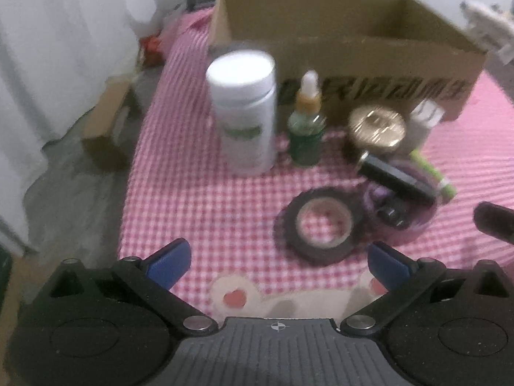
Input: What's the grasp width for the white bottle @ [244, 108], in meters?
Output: about 0.052 m
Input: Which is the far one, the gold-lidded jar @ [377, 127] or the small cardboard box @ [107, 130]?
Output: the small cardboard box
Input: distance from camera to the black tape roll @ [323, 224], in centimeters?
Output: about 23.2 cm
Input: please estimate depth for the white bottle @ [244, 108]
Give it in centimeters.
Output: about 19.7 cm
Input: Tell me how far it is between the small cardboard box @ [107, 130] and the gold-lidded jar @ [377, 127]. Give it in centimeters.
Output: about 77.8 cm
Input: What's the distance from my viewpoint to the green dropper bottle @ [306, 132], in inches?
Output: about 9.1 in
